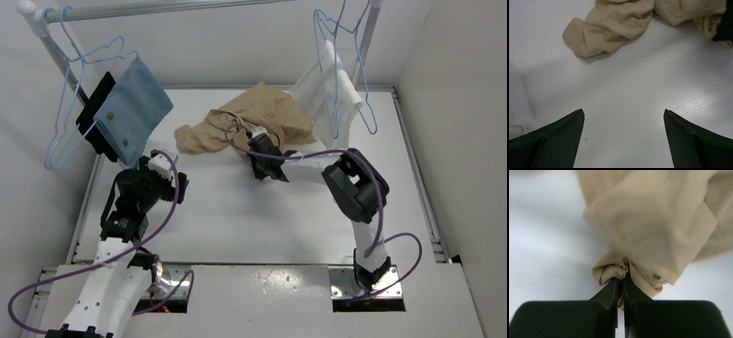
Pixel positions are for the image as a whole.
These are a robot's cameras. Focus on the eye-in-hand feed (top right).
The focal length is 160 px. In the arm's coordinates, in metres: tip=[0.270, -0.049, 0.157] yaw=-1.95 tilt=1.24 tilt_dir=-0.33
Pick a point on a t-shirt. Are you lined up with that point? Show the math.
T-shirt: pixel (617, 22)
Spot straight below the gripper: (638, 132)
Gap right in the image ≈ -0.036 m
Gap up in the image ≈ 0.236 m
Image right, in the arm's axes = (cos(yaw), sin(yaw)) = (cos(-1.95), sin(-1.95)) = (-0.370, -0.929)
Image up, in the arm's axes = (-sin(yaw), cos(yaw)) = (0.929, -0.370)
Move = gap right × image right + gap up × image up = -0.036 × (-0.370, -0.929) + 0.236 × (0.929, -0.370) = (0.233, -0.054) m
Goal = tip + move = (0.270, -0.049) + (0.233, -0.054) = (0.503, -0.103) m
Distance to move = √(0.233² + (-0.054)²) = 0.239 m
Lined up (within 0.02 m)? 0.239 ≥ 0.02, so no
